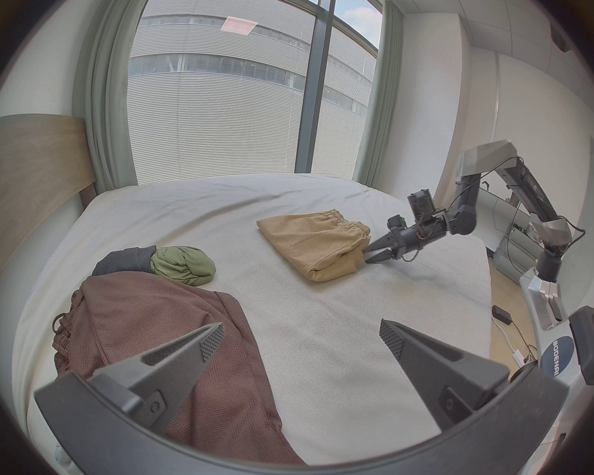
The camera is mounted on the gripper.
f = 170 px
**How do pixel [422, 275] and pixel [432, 152] compare, which is closer to the camera?**
pixel [422, 275]

**Is it pixel [206, 149] or pixel [205, 213] that's farther from the camera?**
pixel [206, 149]

**Okay, pixel [283, 156] versus pixel [218, 152]: which one's closer to the camera?**
pixel [218, 152]

